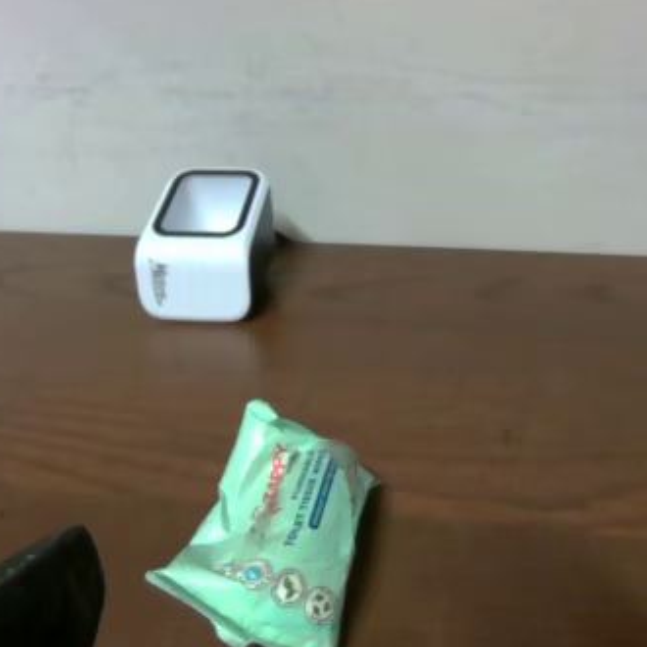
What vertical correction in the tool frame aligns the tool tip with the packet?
down 0.111 m

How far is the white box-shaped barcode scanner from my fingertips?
about 0.412 m

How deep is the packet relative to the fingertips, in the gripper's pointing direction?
about 0.111 m

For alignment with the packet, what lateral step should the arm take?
left 0.057 m

